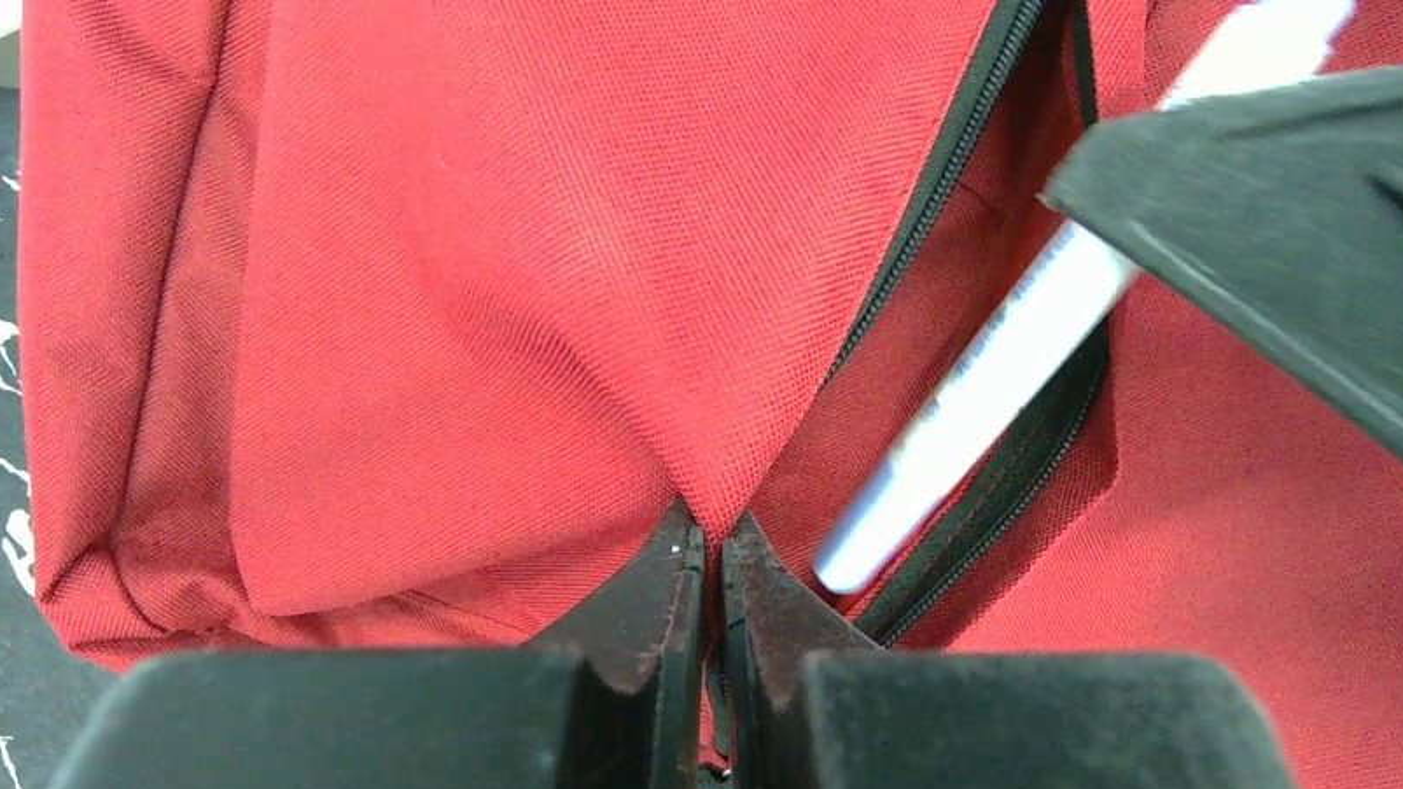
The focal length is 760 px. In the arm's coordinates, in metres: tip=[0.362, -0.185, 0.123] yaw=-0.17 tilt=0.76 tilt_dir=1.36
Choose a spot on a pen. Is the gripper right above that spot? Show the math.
Pen: pixel (1265, 51)
Where the gripper would land: (709, 486)
Offset right in the picture: about 0.075 m
Offset up in the picture: about 0.075 m
Picture right, in the arm's axes = (cos(yaw), sin(yaw)) = (cos(-0.17), sin(-0.17)) = (0.986, -0.169)
Picture up, in the arm's axes = (-sin(yaw), cos(yaw)) = (0.169, 0.986)
Move = offset right * picture right + offset up * picture up = 0.075 * (0.986, -0.169) + 0.075 * (0.169, 0.986) = (0.087, 0.061) m
Target = tip + move = (0.362, -0.185) + (0.087, 0.061) = (0.449, -0.124) m
Length of the move = sqrt(0.087^2 + 0.061^2) = 0.106 m
Lined up (within 0.02 m)? 0.106 >= 0.02, so no
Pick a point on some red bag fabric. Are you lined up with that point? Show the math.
Red bag fabric: pixel (452, 252)
Where the gripper would land: (709, 486)
Offset right in the picture: about -0.053 m
Offset up in the picture: about 0.052 m
Picture right, in the arm's axes = (cos(yaw), sin(yaw)) = (cos(-0.17), sin(-0.17)) = (0.986, -0.169)
Picture up, in the arm's axes = (-sin(yaw), cos(yaw)) = (0.169, 0.986)
Move = offset right * picture right + offset up * picture up = -0.053 * (0.986, -0.169) + 0.052 * (0.169, 0.986) = (-0.043, 0.060) m
Target = tip + move = (0.362, -0.185) + (-0.043, 0.060) = (0.319, -0.125) m
Length of the move = sqrt((-0.043)^2 + 0.060^2) = 0.074 m
Lined up (within 0.02 m)? 0.074 >= 0.02, so no
